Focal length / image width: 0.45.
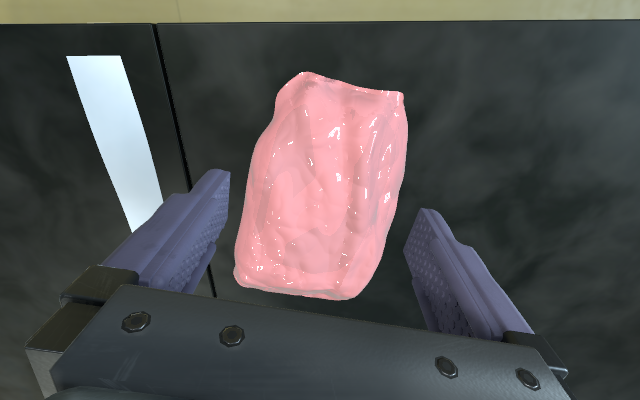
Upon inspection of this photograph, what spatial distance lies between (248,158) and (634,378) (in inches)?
15.57

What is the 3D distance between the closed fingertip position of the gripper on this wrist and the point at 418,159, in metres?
0.072

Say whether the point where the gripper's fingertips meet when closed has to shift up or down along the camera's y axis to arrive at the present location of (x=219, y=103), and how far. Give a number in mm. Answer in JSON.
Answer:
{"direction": "up", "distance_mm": 61}

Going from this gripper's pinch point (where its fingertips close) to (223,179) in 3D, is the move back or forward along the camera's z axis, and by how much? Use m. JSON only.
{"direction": "back", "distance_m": 0.019}

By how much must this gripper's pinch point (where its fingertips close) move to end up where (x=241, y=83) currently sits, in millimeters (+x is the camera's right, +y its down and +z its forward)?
(-44, -71, 10)

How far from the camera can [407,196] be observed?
193 mm

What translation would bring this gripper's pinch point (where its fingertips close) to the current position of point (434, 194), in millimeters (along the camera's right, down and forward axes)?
(73, -10, 39)

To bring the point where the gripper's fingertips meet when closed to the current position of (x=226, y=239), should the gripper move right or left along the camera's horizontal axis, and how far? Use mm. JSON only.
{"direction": "left", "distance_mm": 68}

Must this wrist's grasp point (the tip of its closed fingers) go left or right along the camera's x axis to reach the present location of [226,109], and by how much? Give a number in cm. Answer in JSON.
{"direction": "left", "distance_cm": 5.4}

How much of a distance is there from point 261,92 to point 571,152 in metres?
0.186

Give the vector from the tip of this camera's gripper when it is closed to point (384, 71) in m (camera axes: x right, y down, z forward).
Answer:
(0.033, -0.076, 0.006)

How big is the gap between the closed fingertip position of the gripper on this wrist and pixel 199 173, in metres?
0.088

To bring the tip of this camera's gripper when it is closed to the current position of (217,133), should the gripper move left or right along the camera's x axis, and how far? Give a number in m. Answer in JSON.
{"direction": "left", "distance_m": 0.062}

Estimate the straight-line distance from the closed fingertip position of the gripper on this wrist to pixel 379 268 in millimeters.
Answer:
92

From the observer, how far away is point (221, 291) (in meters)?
0.235

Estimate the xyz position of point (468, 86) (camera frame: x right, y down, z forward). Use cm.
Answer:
(8.1, -6.2, 16.2)

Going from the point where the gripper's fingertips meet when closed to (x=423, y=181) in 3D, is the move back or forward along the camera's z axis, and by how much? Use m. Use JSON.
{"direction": "forward", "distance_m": 0.035}

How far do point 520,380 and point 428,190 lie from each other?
0.459 feet

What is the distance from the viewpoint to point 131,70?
16.1cm

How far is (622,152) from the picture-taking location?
0.177m
